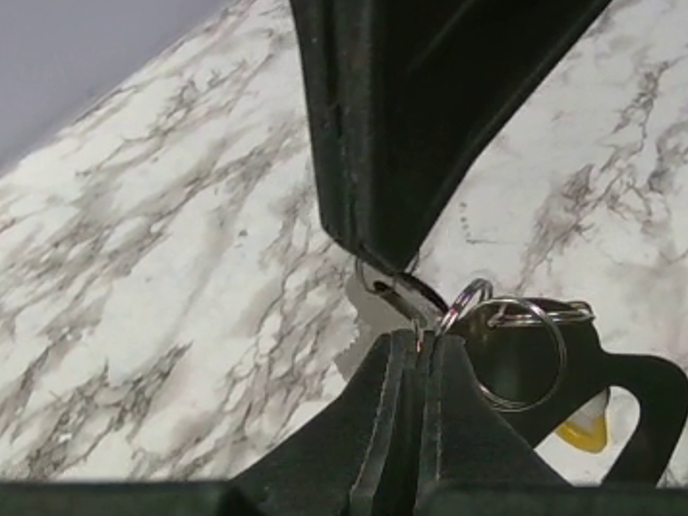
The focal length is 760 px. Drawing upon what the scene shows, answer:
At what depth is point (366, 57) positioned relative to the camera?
13.5cm

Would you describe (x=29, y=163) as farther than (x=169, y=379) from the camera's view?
Yes

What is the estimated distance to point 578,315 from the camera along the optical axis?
0.159 meters

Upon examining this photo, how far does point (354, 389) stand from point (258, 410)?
1.192 ft

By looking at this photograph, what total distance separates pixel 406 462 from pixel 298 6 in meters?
0.095

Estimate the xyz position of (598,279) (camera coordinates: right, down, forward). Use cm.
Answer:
(16.0, 1.3, 46.1)

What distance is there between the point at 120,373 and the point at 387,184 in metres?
0.412

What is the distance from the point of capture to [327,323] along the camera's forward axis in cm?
49.9

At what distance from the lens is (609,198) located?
1.665 ft

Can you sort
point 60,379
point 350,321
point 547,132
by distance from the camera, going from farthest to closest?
1. point 547,132
2. point 60,379
3. point 350,321

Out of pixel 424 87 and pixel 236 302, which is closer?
pixel 424 87

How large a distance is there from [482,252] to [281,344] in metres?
0.145

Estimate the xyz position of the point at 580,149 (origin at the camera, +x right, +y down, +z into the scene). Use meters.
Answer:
(0.177, -0.081, 0.550)

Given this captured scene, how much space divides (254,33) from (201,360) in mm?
430

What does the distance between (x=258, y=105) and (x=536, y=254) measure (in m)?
0.330

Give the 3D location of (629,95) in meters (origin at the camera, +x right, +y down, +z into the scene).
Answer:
(0.227, -0.130, 0.579)

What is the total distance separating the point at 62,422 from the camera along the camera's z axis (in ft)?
1.653

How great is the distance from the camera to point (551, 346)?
0.520 ft

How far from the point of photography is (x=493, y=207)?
531mm

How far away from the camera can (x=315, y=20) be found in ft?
0.467

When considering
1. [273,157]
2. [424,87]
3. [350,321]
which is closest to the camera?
[424,87]

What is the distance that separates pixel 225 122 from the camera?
2.306 feet
